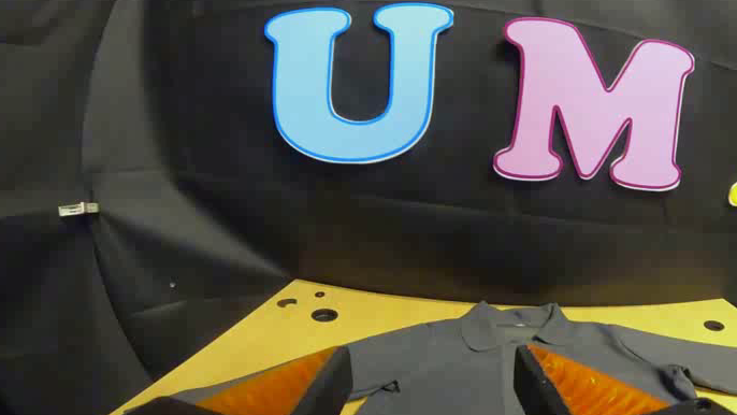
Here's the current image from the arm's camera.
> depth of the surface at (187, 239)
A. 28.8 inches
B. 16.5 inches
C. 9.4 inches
A
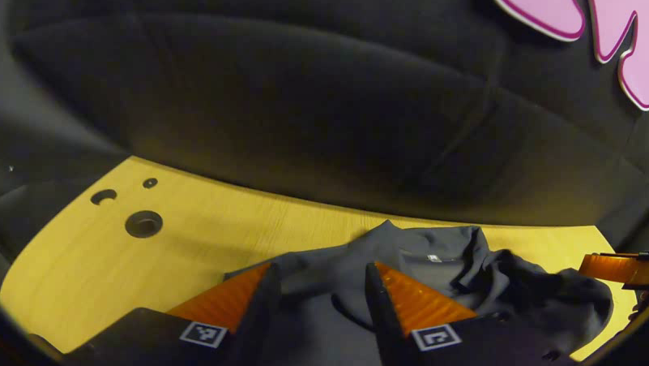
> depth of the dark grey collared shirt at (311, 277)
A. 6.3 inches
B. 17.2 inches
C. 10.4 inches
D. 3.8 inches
C
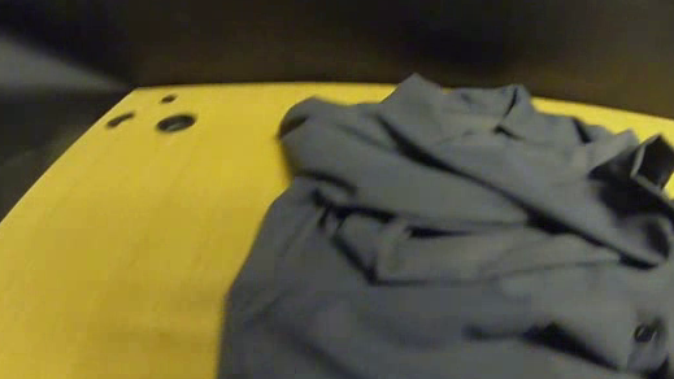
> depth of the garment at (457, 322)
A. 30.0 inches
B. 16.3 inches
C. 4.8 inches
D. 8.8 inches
D
